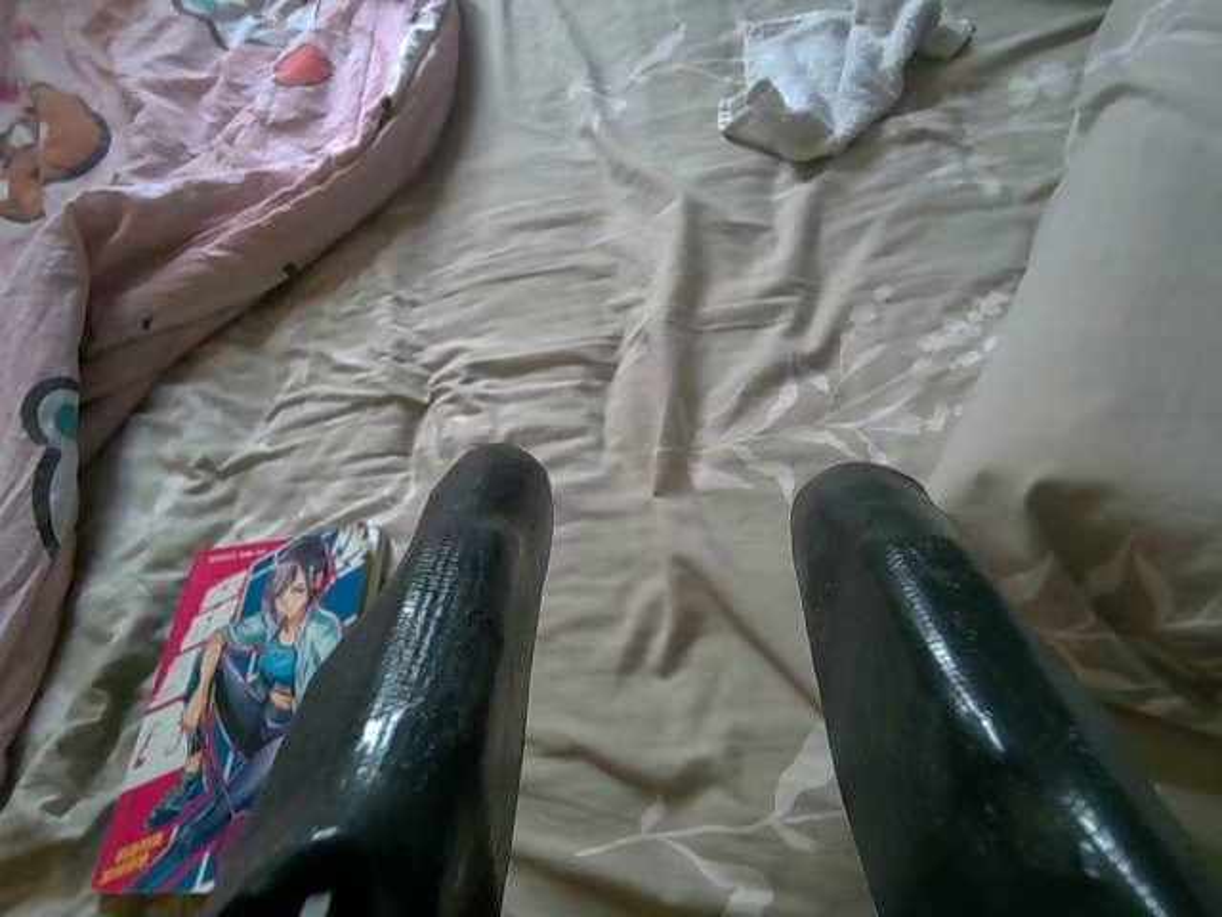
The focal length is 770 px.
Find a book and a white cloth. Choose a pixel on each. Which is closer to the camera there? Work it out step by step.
Book: pixel (270, 606), depth ~ 50.0 cm
White cloth: pixel (821, 67), depth ~ 59.9 cm
Comparison: 50.0 < 59.9
Closer to the camera: book
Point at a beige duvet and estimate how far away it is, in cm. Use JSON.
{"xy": [697, 319], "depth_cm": 52.9}
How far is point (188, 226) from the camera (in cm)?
63.6
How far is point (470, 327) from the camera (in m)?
0.591
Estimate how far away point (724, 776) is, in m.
0.386
